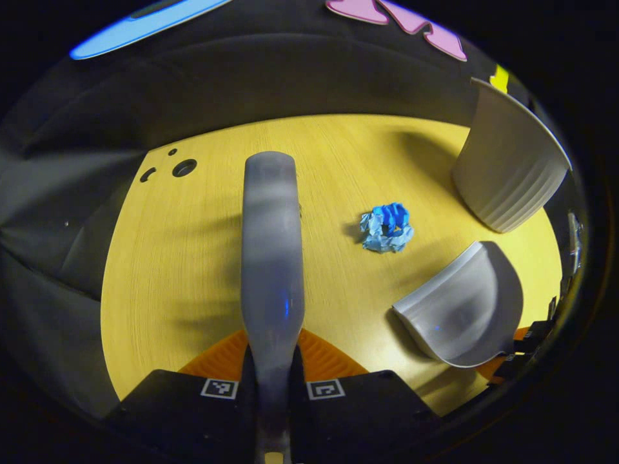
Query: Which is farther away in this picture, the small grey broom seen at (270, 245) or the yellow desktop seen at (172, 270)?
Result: The yellow desktop.
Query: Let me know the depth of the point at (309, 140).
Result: 355 mm.
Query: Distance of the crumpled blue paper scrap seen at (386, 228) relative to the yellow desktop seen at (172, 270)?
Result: 278 mm.
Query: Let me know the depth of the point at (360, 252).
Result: 246 mm.
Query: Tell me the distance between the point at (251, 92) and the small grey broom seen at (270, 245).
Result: 364 mm.
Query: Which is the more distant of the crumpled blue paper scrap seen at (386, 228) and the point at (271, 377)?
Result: The crumpled blue paper scrap seen at (386, 228).
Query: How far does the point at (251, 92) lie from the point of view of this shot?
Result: 291 mm.
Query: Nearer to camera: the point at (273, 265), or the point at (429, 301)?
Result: The point at (273, 265).
